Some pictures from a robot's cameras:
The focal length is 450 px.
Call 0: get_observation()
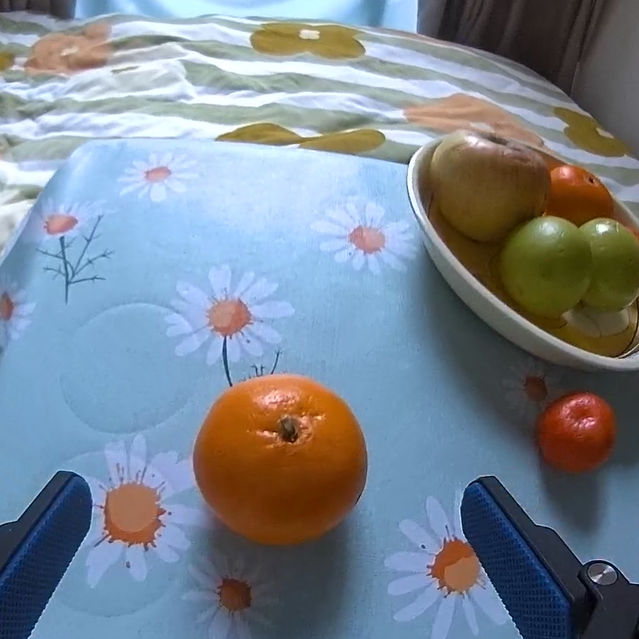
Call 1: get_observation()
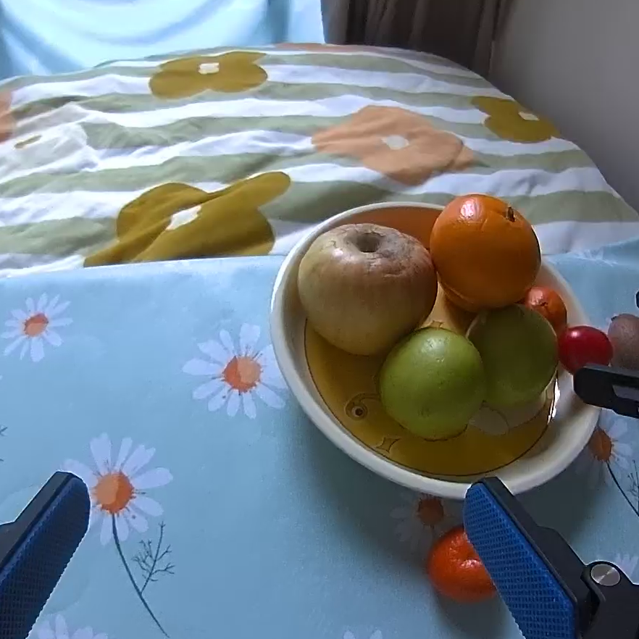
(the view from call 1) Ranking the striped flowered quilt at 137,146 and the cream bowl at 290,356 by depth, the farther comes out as the striped flowered quilt.
